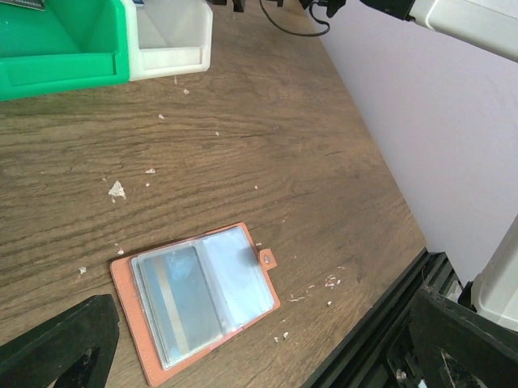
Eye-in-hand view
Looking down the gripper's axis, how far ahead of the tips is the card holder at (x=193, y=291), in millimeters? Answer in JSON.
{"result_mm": 155}
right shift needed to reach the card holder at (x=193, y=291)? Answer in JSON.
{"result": false}
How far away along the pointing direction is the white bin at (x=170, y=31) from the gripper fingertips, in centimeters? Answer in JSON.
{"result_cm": 38.1}
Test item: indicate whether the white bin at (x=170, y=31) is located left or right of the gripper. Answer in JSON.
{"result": "left"}
